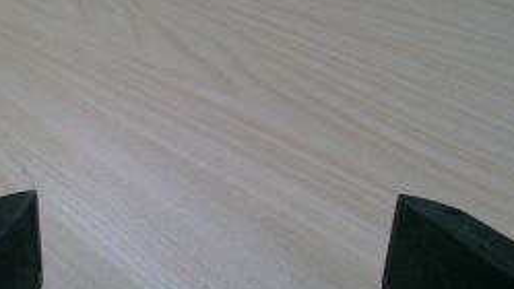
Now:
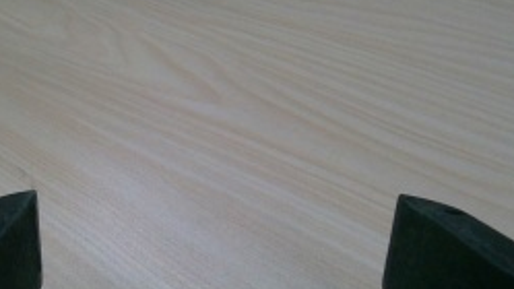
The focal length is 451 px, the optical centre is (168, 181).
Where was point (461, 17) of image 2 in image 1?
[482, 23]
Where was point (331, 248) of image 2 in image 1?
[345, 250]
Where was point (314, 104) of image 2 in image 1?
[332, 101]
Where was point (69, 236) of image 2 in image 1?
[76, 221]
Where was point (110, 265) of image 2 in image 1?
[118, 253]
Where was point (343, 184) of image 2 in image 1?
[359, 185]
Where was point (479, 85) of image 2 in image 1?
[499, 93]
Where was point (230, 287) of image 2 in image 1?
[241, 284]
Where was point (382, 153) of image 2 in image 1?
[400, 156]
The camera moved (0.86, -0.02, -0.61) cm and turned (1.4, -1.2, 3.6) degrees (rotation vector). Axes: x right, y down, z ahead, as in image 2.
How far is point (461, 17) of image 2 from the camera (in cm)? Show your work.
Match in image 1: (482, 23)
Lens distortion: small
Corrected for the turn = (482, 23) rotated by (-1.4, 1.2, -3.6) degrees = (483, 13)
Shift in x = 483 − 461 = 22 px
Pixels from centre = 483 − 168 = 315 px
Depth = (focal length × move right − pixels from centre × move ahead) / shift = (451 × 0.86 − 315 × (-0.61)) / 22 = (387.86 − (-192.15)) / 22 = 580.01 / 22 = 26.4 cm
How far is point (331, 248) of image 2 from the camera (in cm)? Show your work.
Match in image 1: (345, 250)
Lens distortion: small
Corrected for the turn = (345, 250) rotated by (-1.4, 1.2, -3.6) degrees = (361, 250)
Shift in x = 361 − 331 = 30 px
Pixels from centre = 361 − 168 = 193 px
Depth = (focal length × move right − pixels from centre × move ahead) / shift = (451 × 0.86 − 193 × (-0.61)) / 30 = (387.86 − (-117.73)) / 30 = 505.59 / 30 = 16.9 cm
